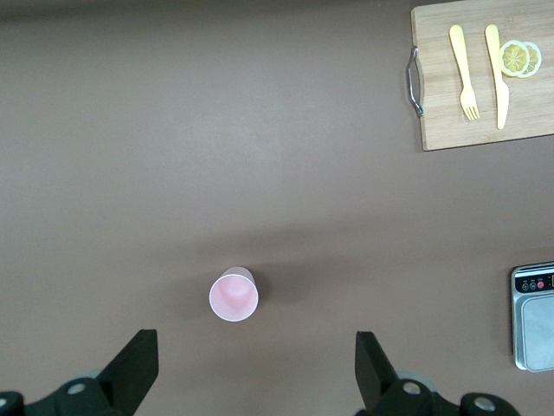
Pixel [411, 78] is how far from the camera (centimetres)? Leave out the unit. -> 57.7
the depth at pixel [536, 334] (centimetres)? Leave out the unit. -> 61.6
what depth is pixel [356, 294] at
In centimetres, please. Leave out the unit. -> 62.0
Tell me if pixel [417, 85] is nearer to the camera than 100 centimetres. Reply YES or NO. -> YES
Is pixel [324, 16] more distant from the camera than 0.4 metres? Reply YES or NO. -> YES
